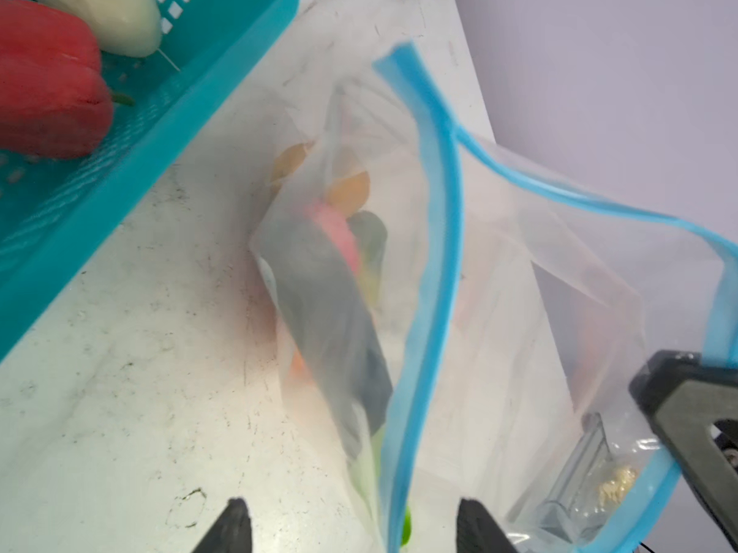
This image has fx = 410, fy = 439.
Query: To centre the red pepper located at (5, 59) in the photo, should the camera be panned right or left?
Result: Left.
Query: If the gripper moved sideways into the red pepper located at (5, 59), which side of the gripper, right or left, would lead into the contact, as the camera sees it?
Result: Left.
